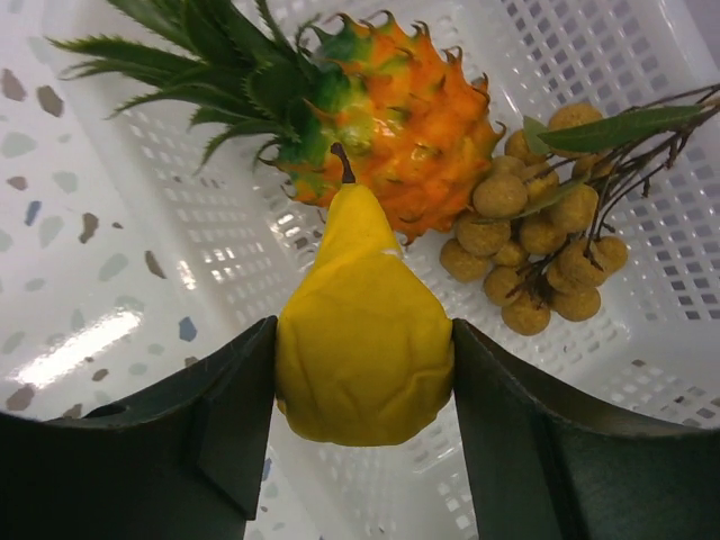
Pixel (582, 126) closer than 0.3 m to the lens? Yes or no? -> Yes.
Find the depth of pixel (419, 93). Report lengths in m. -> The camera is 0.188 m from pixel (419, 93).
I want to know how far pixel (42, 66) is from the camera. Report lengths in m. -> Estimated at 0.271 m.
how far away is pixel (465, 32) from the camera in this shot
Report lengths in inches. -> The depth is 11.7 in.
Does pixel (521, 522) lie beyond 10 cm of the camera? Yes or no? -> No.
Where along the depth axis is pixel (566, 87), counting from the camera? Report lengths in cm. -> Approximately 26.6 cm.
